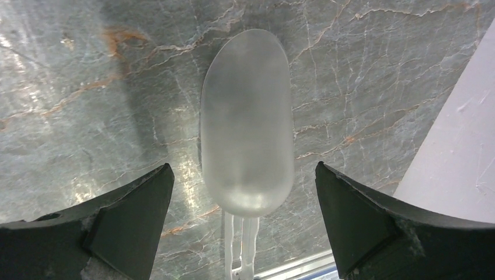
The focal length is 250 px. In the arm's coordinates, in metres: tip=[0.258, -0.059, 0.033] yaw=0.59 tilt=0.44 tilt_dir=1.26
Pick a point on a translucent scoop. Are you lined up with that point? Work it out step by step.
Translucent scoop: pixel (246, 109)
Where the gripper would land: (230, 143)
Error right in the picture: about 0.011 m
Error up in the picture: about 0.024 m
Picture right, in the arm's axes = (cos(yaw), sin(yaw)) = (cos(0.59), sin(0.59)) = (0.831, 0.556)
Picture up, in the arm's axes = (-sin(yaw), cos(yaw)) = (-0.556, 0.831)
Move = error right * picture right + error up * picture up = 0.011 * (0.831, 0.556) + 0.024 * (-0.556, 0.831) = (-0.004, 0.026) m
Goal = tip + move = (0.258, -0.059) + (-0.004, 0.026) = (0.254, -0.033) m
Length of the move = sqrt((-0.004)^2 + 0.026^2) = 0.026 m
Lined up (within 0.02 m)? 0.026 >= 0.02, so no
